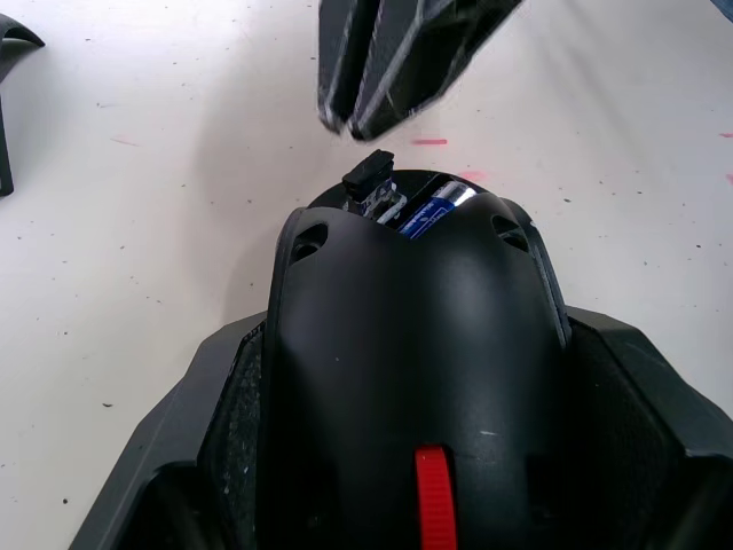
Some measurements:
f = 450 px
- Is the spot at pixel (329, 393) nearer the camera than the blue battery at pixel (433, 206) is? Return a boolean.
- true
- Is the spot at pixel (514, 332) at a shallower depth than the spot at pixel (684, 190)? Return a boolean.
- true
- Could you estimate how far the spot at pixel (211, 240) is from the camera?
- Its depth is about 0.126m.
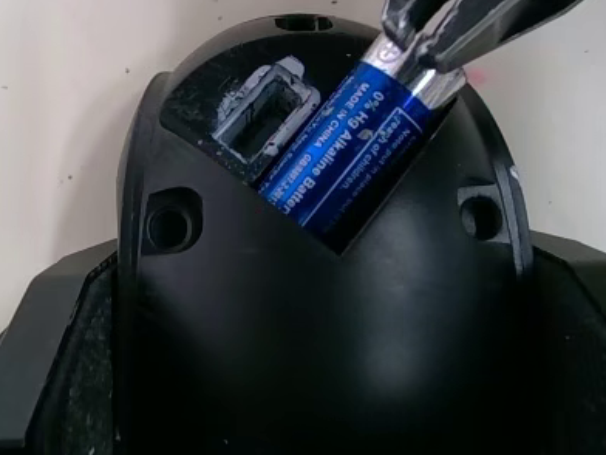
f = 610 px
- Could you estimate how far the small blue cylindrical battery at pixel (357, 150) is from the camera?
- Its depth is about 0.078m.
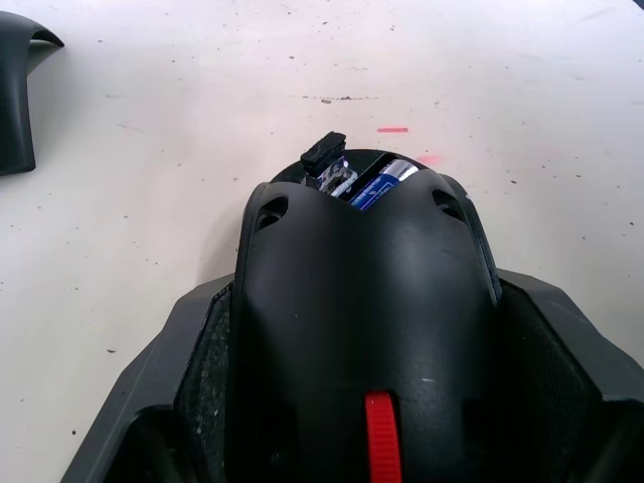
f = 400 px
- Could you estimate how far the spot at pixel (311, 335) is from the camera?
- Its depth is about 0.076m.
